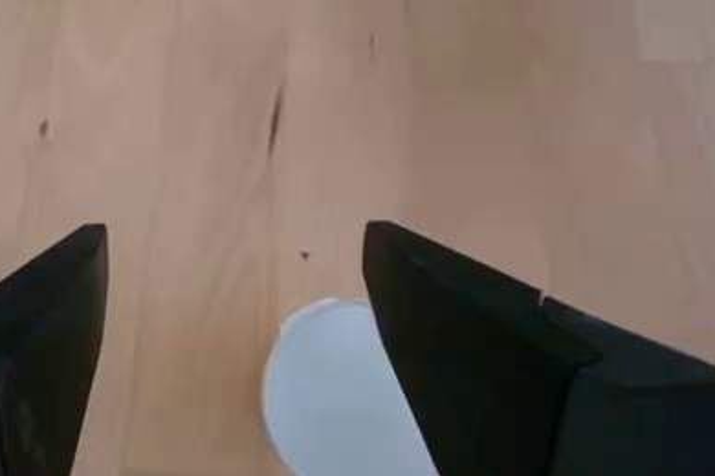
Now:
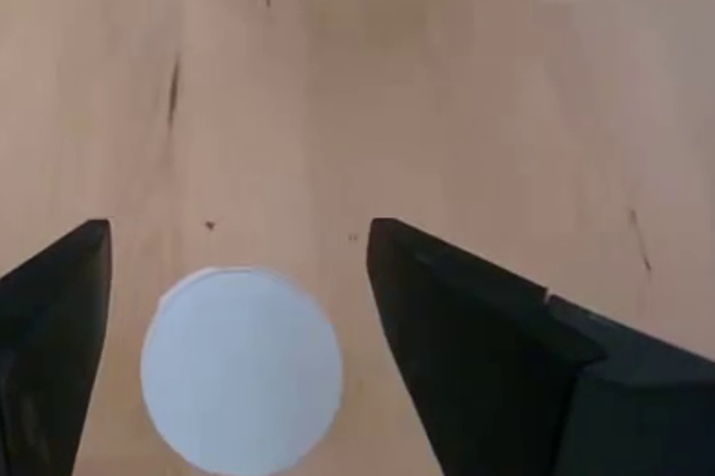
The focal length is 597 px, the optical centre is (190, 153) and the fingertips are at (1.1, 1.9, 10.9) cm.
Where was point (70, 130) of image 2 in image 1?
[172, 150]
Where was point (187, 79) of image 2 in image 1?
[289, 110]
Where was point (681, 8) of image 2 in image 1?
out of view
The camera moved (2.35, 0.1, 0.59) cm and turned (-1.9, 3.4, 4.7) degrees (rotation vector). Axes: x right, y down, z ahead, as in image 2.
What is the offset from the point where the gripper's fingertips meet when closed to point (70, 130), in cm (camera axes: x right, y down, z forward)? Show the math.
Match in image 1: (172, 150)
Lens distortion: small
With the camera's turn undone = (172, 150) rotated by (1.9, -3.4, -4.7) degrees = (135, 133)
Shift in x = 135 - 70 = 65 px
Pixels from centre = 135 - 190 = -55 px
Depth = (focal length * move right - pixels from centre * move ahead) / shift = (597 * 2.35 - (-55) * 0.59) / 65 = (1402.95 - (-32.45)) / 65 = 1435.4 / 65 = 22.1 cm
Right of the camera = (x - centre x) * depth / focal length = (70 - 190) * 22.1 / 597 = -4.4 cm
Down from the camera = (y - centre y) * depth / focal length = (130 - 153) * 22.1 / 597 = -0.9 cm
From the fingertips = (right, down, depth) - fingertips = (-4.4, -0.9, 22.1) - (1.1, 1.9, 10.9) = (-5.5, -2.8, 11.2) cm
Between the fingers? no
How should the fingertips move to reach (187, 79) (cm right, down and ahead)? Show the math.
Match in image 1: (289, 110)
Lens distortion: small
With the camera's turn undone = (289, 110) rotated by (1.9, -3.4, -4.7) degrees = (249, 84)
Shift in x = 249 - 187 = 62 px
Pixels from centre = 249 - 190 = 59 px
Depth = (focal length * move right - pixels from centre * move ahead) / shift = (597 * 2.35 - 59 * 0.59) / 62 = (1402.95 - 34.81) / 62 = 1368.14 / 62 = 22.1 cm
Right of the camera = (x - centre x) * depth / focal length = (187 - 190) * 22.1 / 597 = -0.1 cm
Down from the camera = (y - centre y) * depth / focal length = (79 - 153) * 22.1 / 597 = -2.7 cm
From the fingertips = (right, down, depth) - fingertips = (-0.1, -2.7, 22.1) - (1.1, 1.9, 10.9) = (-1.2, -4.6, 11.2) cm
Between the fingers? no
